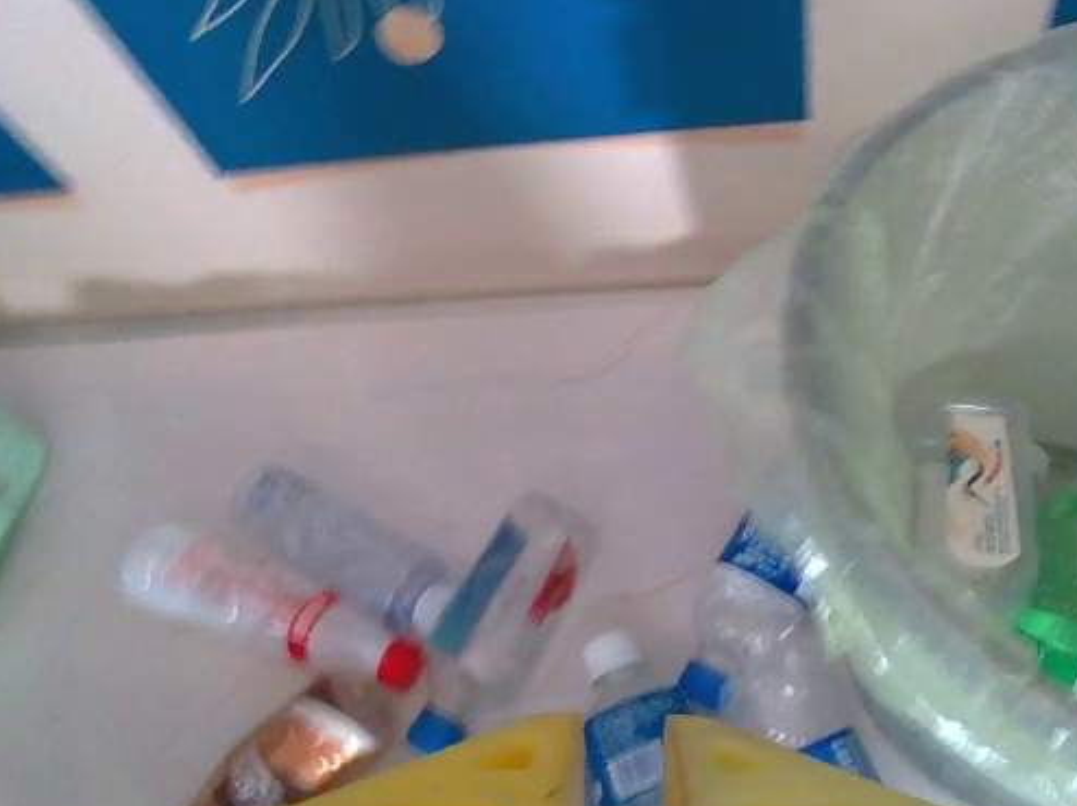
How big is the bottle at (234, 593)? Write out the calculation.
Actual size ~ 20.3 cm
Edges: (129, 556), (423, 660)
Size in pixels = sqrt((423 - 129)**2 + (660 - 556)**2) = 312 px
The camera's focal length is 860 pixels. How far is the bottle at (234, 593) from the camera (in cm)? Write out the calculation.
Depth = focal length * actual size / size in pixels = 860 * 20.3 / 312 = 56.0 cm
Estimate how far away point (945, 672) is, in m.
0.208
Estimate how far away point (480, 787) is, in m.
0.073
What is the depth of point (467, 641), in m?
0.494
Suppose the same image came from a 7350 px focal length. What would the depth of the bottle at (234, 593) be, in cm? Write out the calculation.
Depth = focal length * actual size / size in pixels = 7350 * 20.3 / 312 = 478.2 cm
